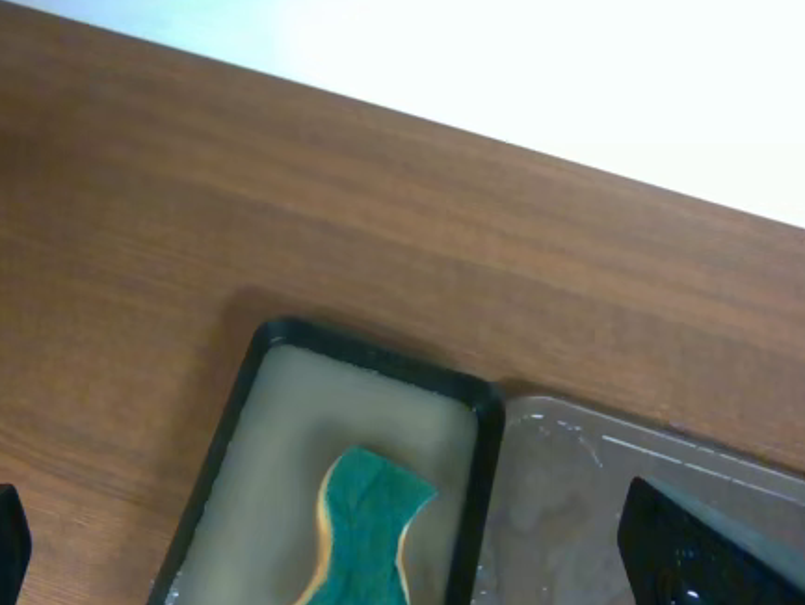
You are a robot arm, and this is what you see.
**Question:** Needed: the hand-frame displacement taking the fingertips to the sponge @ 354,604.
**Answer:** right 0.6 inches, down 10.1 inches, forward 7.0 inches

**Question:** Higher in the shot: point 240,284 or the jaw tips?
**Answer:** point 240,284

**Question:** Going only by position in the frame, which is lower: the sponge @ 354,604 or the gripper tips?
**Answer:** the sponge @ 354,604

